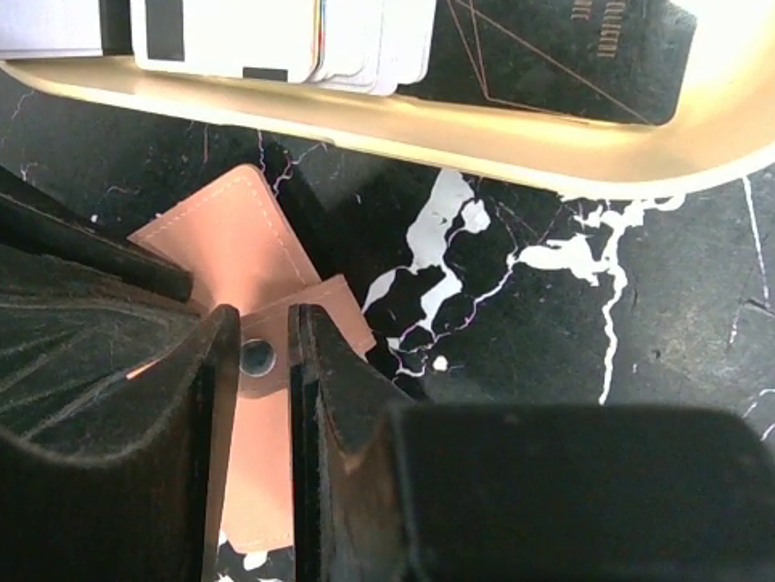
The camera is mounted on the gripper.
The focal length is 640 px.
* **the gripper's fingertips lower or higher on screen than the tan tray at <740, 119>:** lower
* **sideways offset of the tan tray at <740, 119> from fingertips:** right: 3 inches
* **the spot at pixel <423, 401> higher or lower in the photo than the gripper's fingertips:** lower
